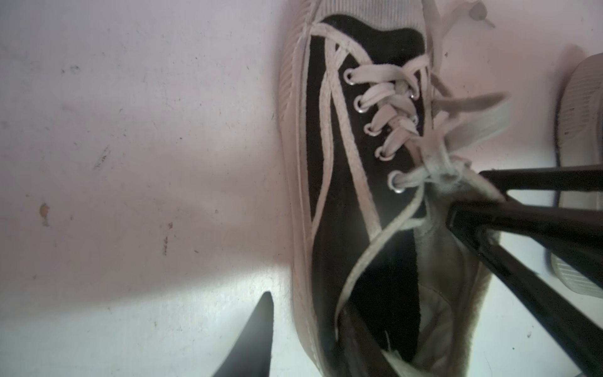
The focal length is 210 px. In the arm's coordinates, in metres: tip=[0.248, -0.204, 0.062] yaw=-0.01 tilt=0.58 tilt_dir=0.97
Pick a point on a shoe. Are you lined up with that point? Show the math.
Shoe: pixel (375, 73)
Spot straight below the gripper: (276, 265)
Offset right in the image ≈ 0.040 m
Offset up in the image ≈ 0.103 m
Image right, in the arm's axes = (cos(yaw), sin(yaw)) = (cos(-0.01), sin(-0.01)) = (1.000, -0.010)
Image up, in the arm's axes = (-sin(yaw), cos(yaw)) = (0.010, 1.000)
Move = offset right × image right + offset up × image up = 0.040 × (1.000, -0.010) + 0.103 × (0.010, 1.000) = (0.041, 0.103) m
New position = tip + move = (0.248, -0.204) + (0.041, 0.103) = (0.289, -0.101) m
Length of the move = √(0.041² + 0.103²) = 0.111 m
Lined up (within 0.02 m)? 0.111 ≥ 0.02, so no
